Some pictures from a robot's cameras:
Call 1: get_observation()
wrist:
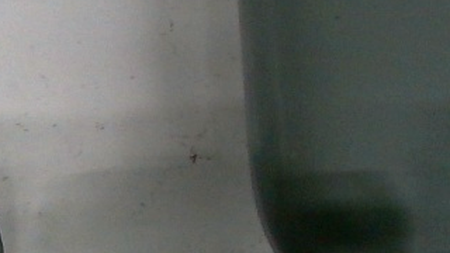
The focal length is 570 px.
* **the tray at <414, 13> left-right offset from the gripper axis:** Right: 4 centimetres
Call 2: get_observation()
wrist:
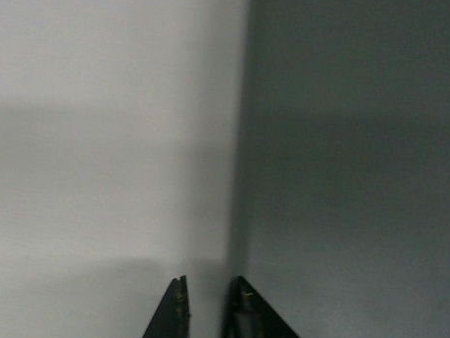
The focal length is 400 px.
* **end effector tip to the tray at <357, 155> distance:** 6 centimetres
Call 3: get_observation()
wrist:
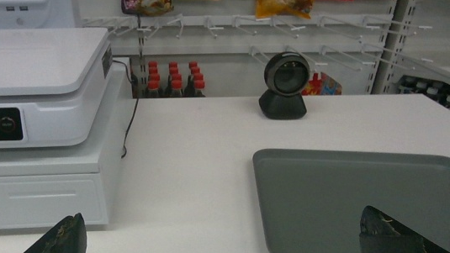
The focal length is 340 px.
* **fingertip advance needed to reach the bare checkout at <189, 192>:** 32 centimetres
